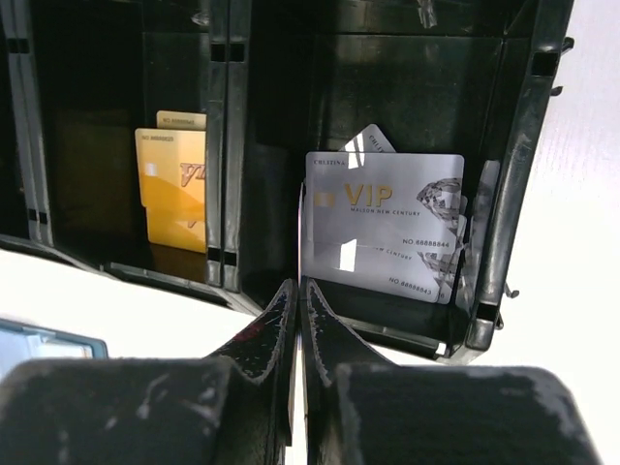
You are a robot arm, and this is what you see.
Q: Moving the orange-gold credit card at pixel column 170, row 155 which way, left or right, would make it more off-centre in the picture?
A: left
Q: Going straight to the orange-gold credit card at pixel column 170, row 155 from the white VIP card at pixel column 371, row 199, does the wrist move toward the image's left or right side?
A: left
